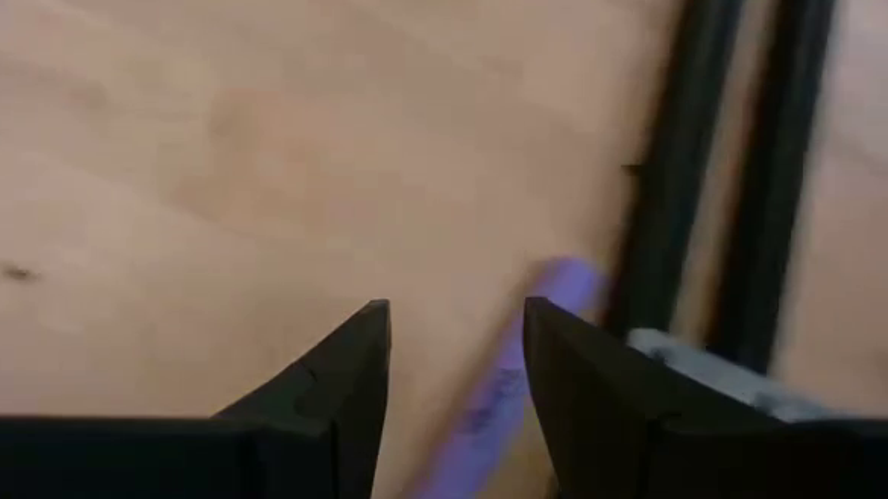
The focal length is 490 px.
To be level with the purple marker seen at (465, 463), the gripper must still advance 2.4 centimeters.
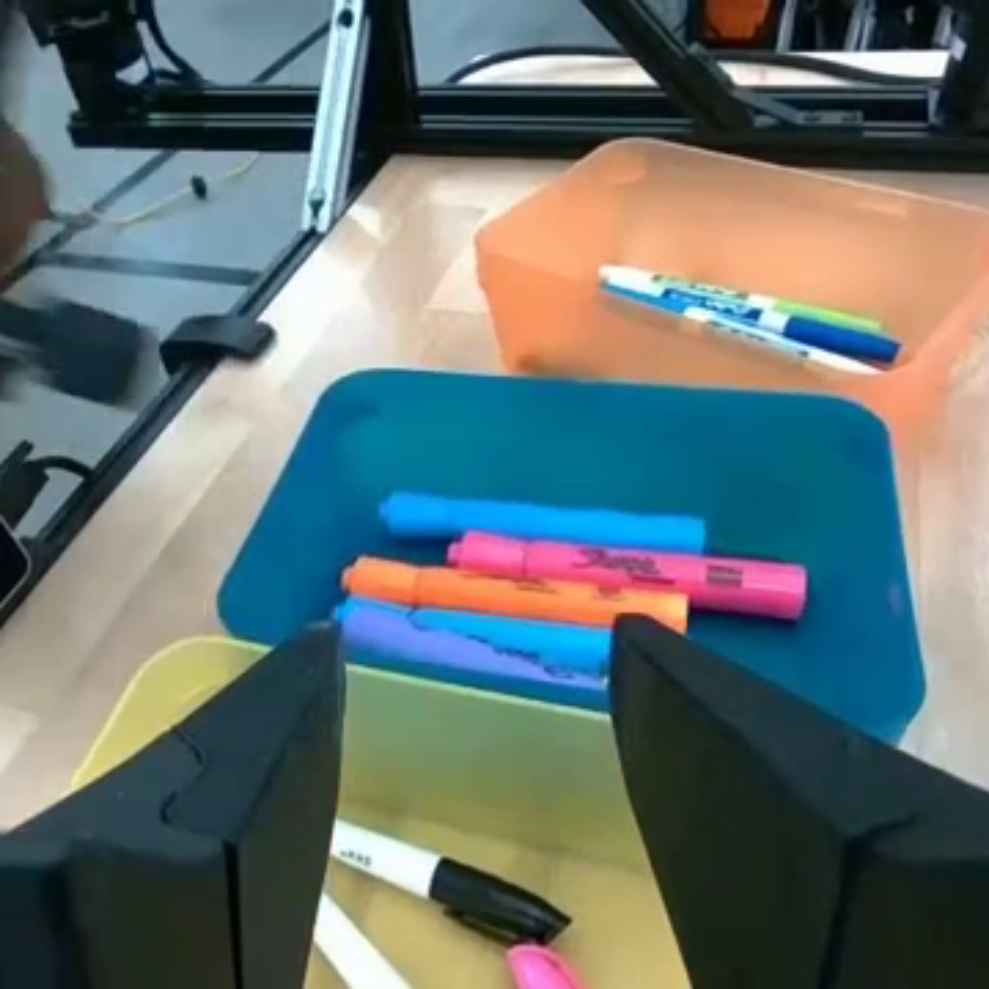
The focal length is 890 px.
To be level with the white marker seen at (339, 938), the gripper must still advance 8.6 centimeters.
